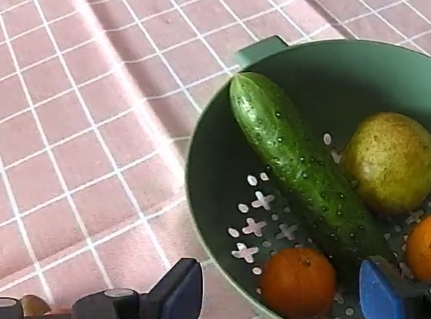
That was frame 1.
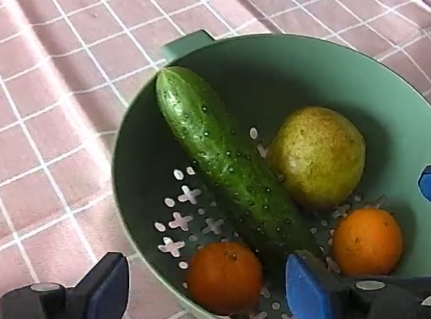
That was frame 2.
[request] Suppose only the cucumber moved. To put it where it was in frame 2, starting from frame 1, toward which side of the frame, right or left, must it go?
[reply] Left.
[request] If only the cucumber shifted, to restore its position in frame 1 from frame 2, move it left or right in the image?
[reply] Right.
